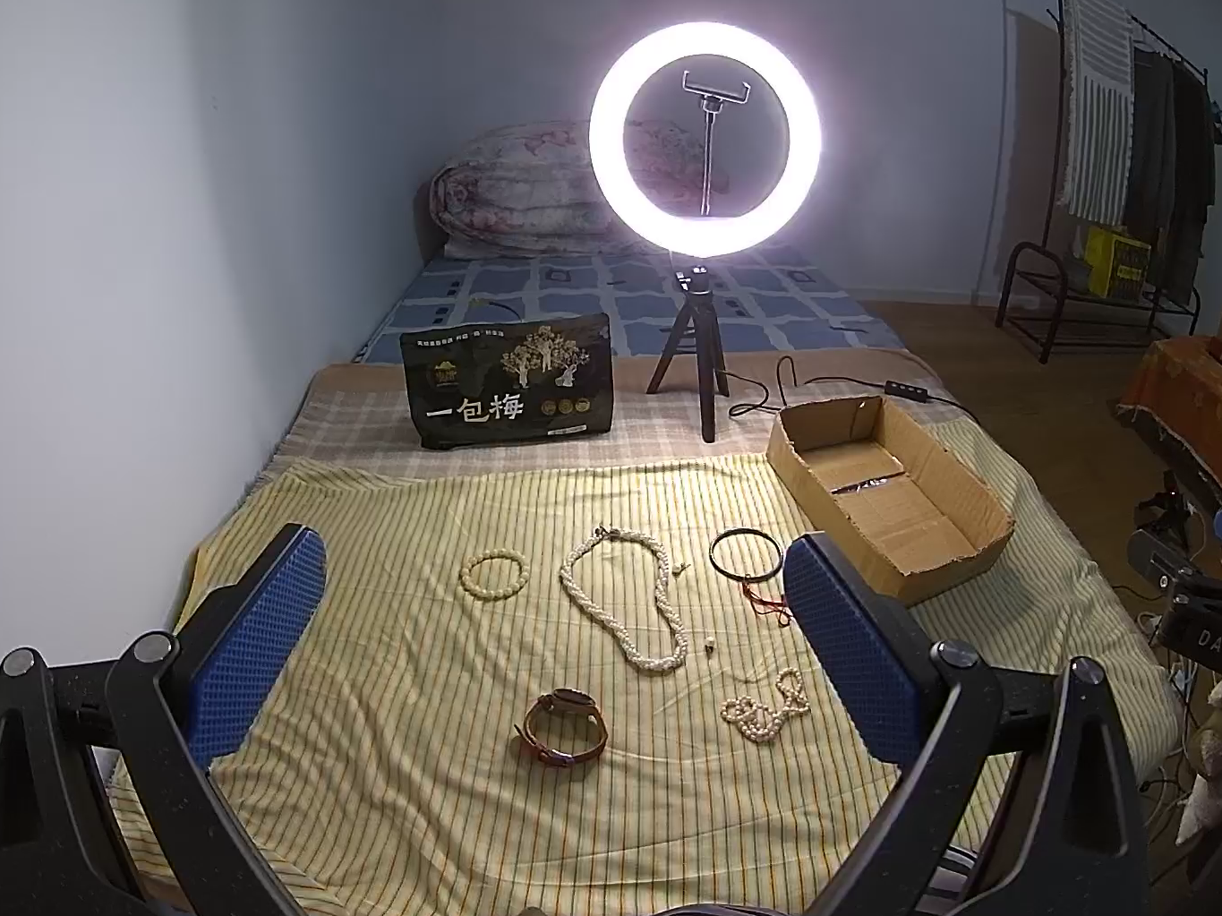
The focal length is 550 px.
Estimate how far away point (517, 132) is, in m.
1.300
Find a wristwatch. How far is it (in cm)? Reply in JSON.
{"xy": [564, 701], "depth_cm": 34.5}
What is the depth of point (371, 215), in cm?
100.0
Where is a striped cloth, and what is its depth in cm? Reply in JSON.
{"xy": [380, 782], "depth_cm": 29.5}
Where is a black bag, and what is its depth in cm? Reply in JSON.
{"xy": [480, 381], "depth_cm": 62.4}
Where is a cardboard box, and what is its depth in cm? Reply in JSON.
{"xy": [912, 519], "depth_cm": 47.6}
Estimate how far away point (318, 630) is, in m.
0.408
